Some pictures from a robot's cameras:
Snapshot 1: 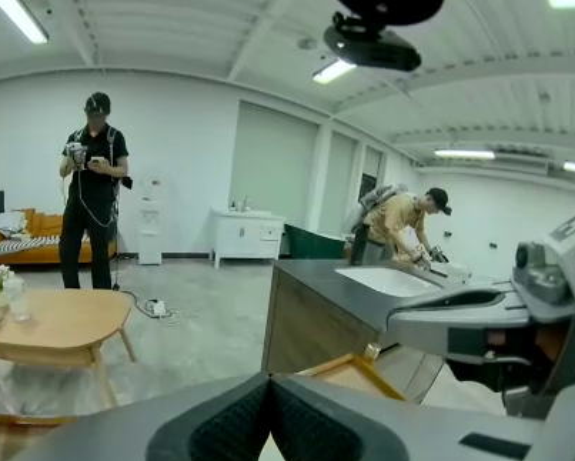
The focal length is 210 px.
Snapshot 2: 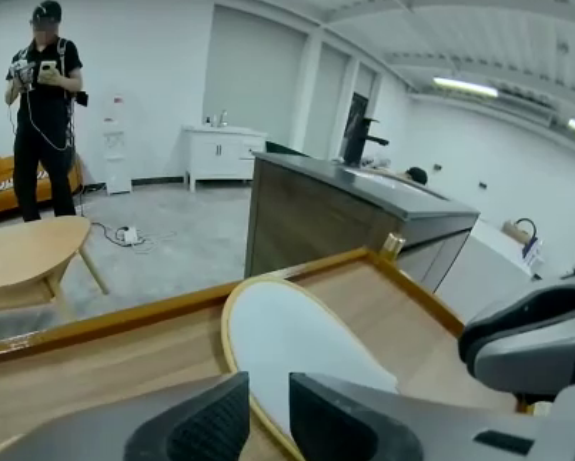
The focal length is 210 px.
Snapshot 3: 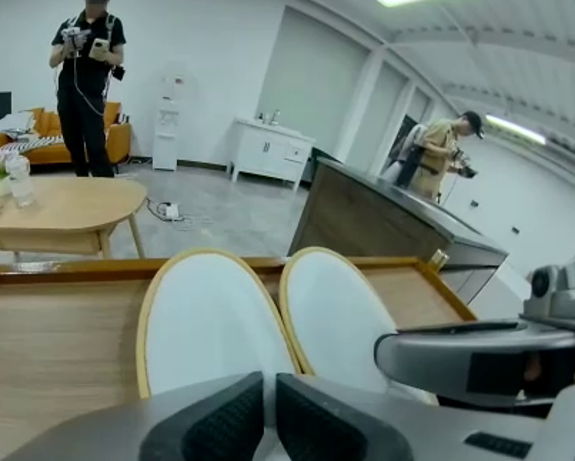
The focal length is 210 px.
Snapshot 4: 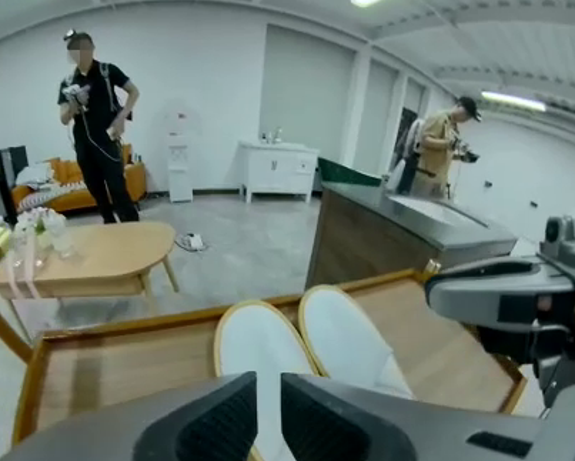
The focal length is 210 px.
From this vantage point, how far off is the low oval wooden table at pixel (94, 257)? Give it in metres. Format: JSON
{"answer_m": 0.66}
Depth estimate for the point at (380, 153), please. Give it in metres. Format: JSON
{"answer_m": 4.09}
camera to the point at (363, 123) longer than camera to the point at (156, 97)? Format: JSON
{"answer": true}
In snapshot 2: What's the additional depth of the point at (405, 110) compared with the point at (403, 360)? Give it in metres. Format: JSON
{"answer_m": 4.46}
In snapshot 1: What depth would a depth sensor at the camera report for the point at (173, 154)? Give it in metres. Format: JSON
{"answer_m": 2.69}
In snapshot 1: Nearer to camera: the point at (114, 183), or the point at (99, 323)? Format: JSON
{"answer": "point at (99, 323)"}
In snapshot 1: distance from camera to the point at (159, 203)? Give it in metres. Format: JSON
{"answer_m": 2.48}
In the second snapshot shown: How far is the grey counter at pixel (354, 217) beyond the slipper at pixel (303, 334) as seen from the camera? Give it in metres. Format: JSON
{"answer_m": 0.23}
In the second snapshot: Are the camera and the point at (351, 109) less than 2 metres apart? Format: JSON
{"answer": false}
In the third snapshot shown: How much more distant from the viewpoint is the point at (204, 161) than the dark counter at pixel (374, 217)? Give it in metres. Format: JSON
{"answer_m": 2.38}
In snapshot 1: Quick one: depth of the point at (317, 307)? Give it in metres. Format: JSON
{"answer_m": 0.56}
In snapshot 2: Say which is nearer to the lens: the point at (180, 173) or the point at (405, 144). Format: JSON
{"answer": "point at (180, 173)"}
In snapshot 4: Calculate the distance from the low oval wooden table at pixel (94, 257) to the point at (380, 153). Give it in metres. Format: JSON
{"answer_m": 4.57}
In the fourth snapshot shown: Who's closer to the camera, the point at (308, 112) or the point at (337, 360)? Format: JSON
{"answer": "point at (337, 360)"}
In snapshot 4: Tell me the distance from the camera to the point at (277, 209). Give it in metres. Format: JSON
{"answer_m": 2.82}
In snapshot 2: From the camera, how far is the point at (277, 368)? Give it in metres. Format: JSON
{"answer_m": 0.13}
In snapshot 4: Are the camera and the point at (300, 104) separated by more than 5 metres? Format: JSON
{"answer": false}
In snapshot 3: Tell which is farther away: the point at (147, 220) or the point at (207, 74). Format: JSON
{"answer": "point at (207, 74)"}
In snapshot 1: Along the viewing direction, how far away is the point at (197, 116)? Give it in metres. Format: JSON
{"answer_m": 2.76}
